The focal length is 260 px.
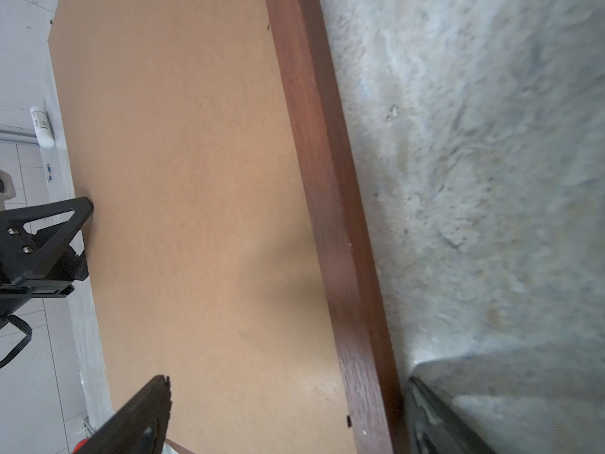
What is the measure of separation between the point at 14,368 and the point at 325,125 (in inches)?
36.55

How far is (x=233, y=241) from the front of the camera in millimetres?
133

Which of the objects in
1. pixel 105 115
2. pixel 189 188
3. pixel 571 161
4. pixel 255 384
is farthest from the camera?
pixel 105 115

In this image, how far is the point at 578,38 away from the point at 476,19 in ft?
0.077

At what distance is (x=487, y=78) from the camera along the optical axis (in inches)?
3.06

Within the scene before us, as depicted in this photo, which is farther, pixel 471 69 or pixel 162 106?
pixel 162 106

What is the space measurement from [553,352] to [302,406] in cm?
9.3

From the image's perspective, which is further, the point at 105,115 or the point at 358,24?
the point at 105,115

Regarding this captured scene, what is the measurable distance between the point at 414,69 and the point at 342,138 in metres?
0.029

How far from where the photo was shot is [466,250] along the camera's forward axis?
8.2 centimetres

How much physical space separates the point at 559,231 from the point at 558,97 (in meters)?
0.031

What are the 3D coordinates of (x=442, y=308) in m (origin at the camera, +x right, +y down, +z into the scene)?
(0.046, 0.026, 0.086)

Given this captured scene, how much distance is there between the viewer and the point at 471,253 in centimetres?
8.1

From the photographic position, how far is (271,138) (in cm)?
11.3

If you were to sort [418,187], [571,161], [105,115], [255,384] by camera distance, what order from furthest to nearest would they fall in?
[105,115]
[255,384]
[418,187]
[571,161]

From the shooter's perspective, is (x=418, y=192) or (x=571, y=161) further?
(x=418, y=192)

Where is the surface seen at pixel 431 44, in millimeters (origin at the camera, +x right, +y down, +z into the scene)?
(39, -52, 86)

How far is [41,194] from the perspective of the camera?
27.38 inches

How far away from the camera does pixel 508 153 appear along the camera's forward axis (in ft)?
0.247

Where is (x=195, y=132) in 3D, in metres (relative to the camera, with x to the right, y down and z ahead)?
(-0.061, -0.049, 0.146)

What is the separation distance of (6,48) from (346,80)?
2.489 feet

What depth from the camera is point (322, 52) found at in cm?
10.2

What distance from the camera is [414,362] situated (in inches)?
3.65
